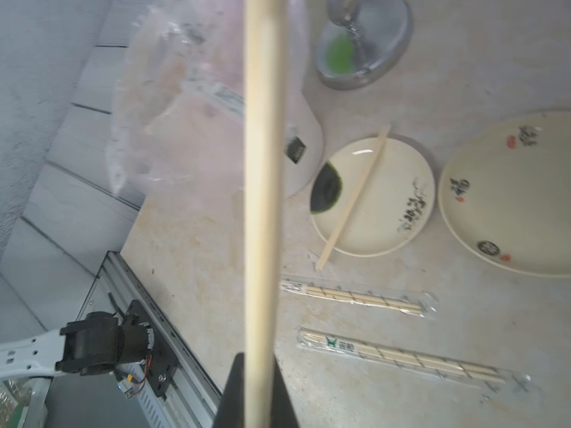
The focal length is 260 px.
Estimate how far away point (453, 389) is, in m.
0.253
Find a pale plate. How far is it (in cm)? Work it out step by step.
Pixel: (540, 185)
Endpoints: (538, 112), (538, 275)
Apparent size = 275 - 112 = 163 px
Physical size ≈ 15.2 cm
Depth = focal length · physical size / apparent size = 260 · 15.2 / 163 = 24.2 cm
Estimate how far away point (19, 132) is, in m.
0.509
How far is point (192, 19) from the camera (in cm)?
29.0
